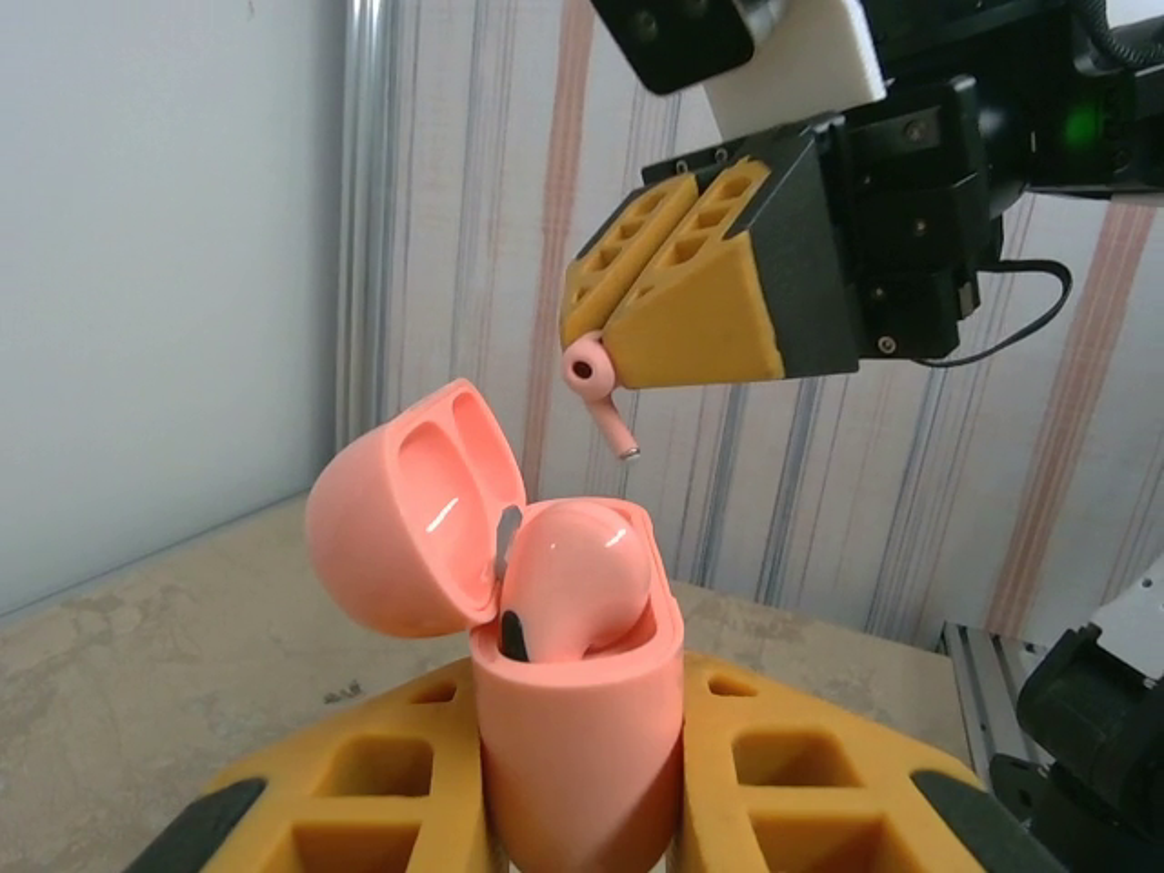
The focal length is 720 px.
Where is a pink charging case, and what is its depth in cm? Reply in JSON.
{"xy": [579, 735], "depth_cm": 6.3}
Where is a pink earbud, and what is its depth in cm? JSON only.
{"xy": [575, 590], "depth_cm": 6.9}
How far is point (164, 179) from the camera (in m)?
0.689
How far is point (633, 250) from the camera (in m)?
0.182
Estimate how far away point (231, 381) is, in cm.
82.4
